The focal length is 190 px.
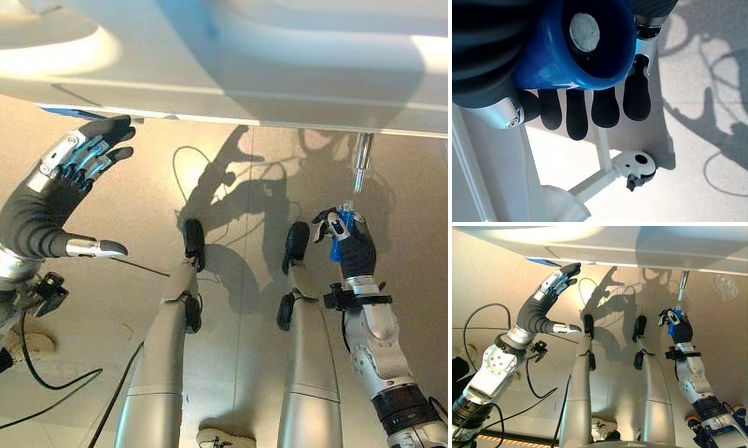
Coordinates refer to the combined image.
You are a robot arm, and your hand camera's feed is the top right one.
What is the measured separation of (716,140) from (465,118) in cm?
52.7

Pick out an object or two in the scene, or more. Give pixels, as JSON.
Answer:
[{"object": "blue handle", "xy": [577, 33]}]

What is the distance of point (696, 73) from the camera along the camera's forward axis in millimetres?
475

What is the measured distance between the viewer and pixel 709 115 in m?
0.486

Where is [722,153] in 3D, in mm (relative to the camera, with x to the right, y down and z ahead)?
(297, 103, 492)

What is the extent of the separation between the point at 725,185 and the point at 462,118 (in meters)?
0.590

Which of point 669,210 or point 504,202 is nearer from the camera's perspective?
point 504,202

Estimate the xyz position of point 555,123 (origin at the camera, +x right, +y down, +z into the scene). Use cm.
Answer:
(-3.0, 0.8, 12.3)

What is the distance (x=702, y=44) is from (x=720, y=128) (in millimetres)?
201

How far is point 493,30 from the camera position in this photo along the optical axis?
4.7cm

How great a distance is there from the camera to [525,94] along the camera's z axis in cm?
9.2

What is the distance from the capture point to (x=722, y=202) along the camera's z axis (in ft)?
1.713

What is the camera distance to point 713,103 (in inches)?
18.64

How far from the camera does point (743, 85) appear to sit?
0.433 meters

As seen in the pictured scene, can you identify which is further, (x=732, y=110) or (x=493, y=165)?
(x=732, y=110)

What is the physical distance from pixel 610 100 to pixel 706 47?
0.417 meters

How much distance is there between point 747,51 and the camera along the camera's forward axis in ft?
1.352

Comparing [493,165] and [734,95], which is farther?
[734,95]
